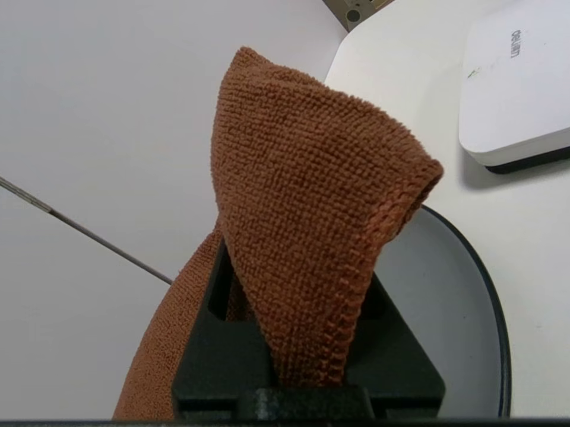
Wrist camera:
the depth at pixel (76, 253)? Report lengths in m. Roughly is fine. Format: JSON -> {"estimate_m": 0.26}
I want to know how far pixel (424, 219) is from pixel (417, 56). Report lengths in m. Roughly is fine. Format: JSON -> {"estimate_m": 0.19}
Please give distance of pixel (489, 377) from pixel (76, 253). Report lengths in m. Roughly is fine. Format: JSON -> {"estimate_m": 0.25}
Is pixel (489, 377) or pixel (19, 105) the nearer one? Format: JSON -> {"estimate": "pixel (489, 377)"}
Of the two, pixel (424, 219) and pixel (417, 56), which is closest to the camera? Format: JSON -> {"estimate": "pixel (424, 219)"}
